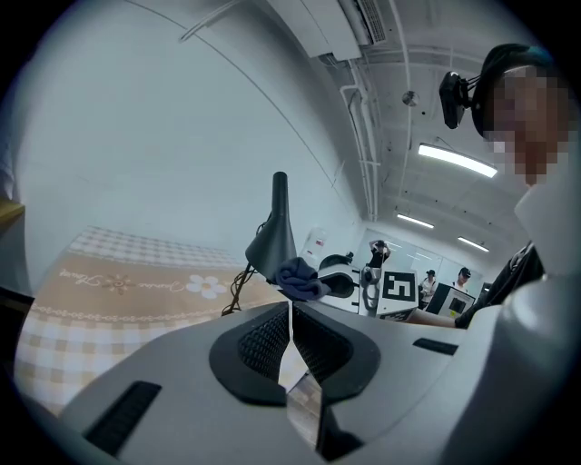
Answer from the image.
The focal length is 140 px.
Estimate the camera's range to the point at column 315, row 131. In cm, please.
I'd estimate 154 cm.

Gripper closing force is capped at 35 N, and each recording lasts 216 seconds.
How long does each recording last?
216 seconds

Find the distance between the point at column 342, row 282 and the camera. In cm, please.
25 cm, roughly.

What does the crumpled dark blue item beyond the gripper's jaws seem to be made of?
It seems to be made of fabric.

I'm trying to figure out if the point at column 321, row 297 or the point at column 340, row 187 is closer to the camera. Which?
The point at column 321, row 297 is closer.

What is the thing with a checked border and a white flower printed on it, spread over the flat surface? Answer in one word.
Tablecloth

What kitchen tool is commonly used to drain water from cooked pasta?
A colander

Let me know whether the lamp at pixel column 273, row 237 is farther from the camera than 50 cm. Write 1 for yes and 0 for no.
0

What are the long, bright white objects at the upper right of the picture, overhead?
They are ceiling lights.

